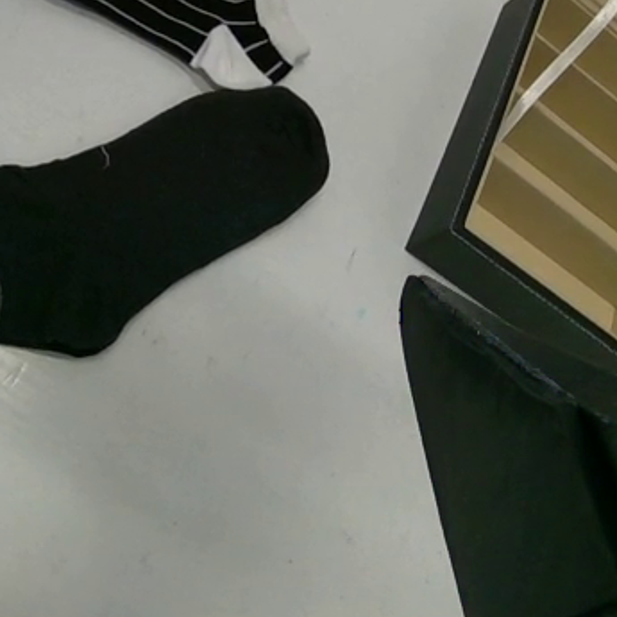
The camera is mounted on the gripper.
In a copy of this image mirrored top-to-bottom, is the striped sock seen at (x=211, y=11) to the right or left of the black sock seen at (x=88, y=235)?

Right

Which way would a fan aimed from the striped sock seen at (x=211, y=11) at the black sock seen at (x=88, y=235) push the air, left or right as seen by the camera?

Left

